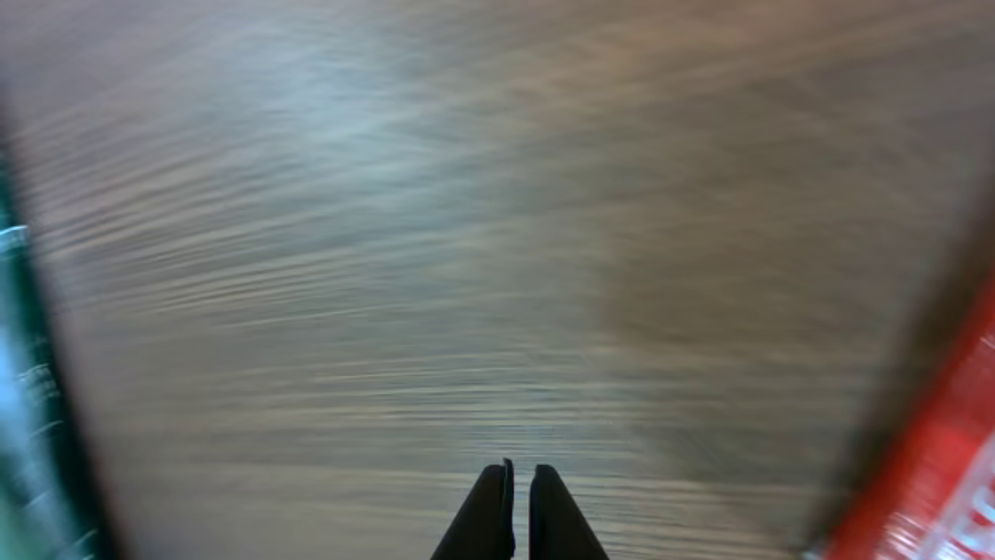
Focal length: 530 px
### If the photo were rotated 90 degrees clockwise, would the glossy package near column 56, row 557 appear below or above the slim red wrapper near column 943, row 527?
Above

### Quick one, camera's view: which side of the slim red wrapper near column 943, row 527 is closer to the gripper, left or right?
Left

### Which thirds line could the glossy package near column 56, row 557 reach without crossing the centre of the frame: right or left?
Left

